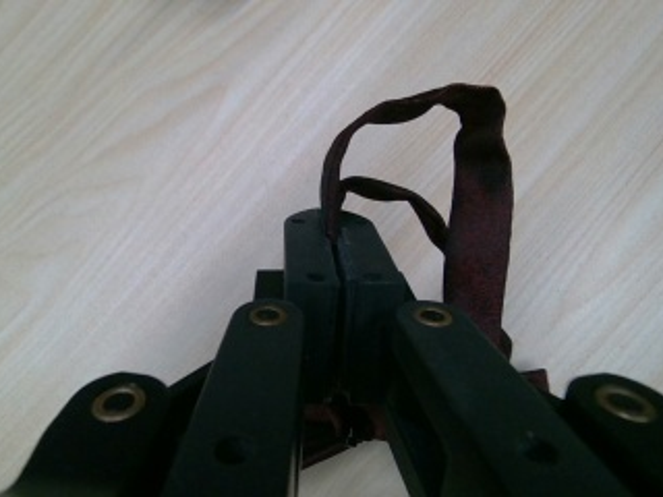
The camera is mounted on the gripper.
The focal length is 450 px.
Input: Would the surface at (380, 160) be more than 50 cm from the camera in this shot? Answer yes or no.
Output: No.
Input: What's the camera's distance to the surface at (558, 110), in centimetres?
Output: 19.9
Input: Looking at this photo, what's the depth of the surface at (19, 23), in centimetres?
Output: 21.6
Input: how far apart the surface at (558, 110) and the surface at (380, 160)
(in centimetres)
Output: 7.9
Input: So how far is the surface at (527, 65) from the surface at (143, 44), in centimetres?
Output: 17.8
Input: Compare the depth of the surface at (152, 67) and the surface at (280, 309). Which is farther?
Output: surface at (152, 67)
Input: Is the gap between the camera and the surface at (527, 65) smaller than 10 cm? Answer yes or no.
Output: No.
